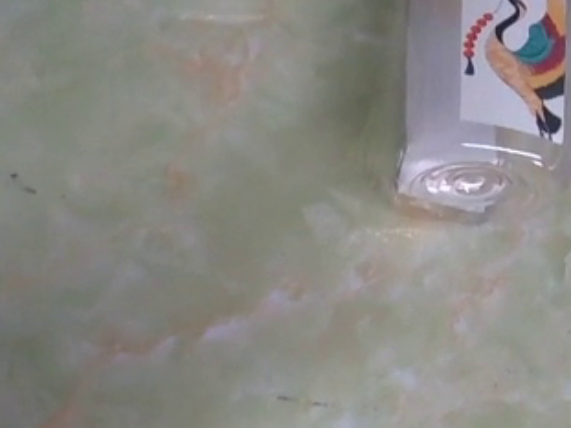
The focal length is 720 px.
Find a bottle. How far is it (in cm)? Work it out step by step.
Pixel: (487, 111)
Endpoints: (408, 22), (566, 33)
Size in the image = √((566 - 408)² + (33 - 22)²) = 158 px
Real size ≈ 5.7 cm
Distance = focal length × real size / size in the image = 720 × 5.7 / 158 = 26.0 cm
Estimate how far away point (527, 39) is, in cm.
24.5
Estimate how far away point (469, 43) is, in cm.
24.5
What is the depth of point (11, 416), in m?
0.221
